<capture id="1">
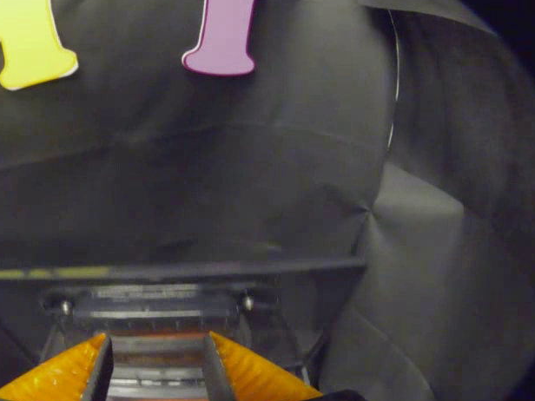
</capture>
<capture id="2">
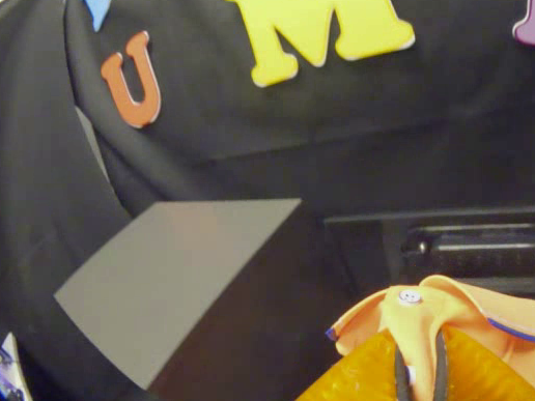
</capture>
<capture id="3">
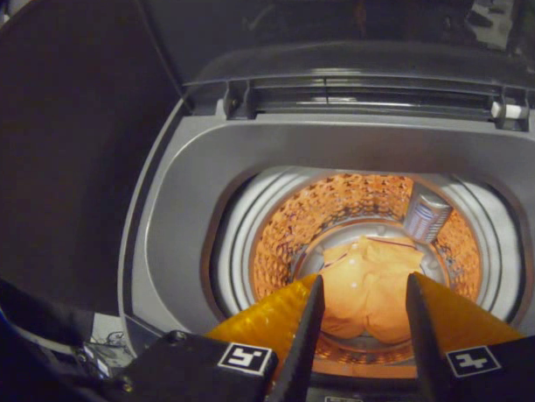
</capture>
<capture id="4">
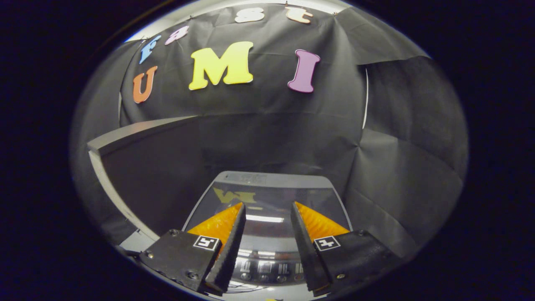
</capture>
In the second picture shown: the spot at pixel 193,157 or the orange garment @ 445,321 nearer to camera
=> orange garment @ 445,321
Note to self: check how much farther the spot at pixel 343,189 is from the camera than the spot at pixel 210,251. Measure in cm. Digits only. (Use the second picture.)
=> 36.4
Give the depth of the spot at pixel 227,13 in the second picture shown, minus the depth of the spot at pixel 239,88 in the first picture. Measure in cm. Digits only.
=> 15.0
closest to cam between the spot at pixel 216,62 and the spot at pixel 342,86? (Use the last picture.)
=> spot at pixel 216,62
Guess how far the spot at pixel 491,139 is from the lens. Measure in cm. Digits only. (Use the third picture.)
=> 13.3
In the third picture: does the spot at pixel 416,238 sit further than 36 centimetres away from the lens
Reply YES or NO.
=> NO
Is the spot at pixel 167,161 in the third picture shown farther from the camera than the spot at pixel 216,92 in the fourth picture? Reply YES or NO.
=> NO
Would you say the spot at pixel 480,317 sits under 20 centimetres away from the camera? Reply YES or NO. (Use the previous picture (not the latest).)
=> YES
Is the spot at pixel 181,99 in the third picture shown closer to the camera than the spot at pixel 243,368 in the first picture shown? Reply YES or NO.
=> NO
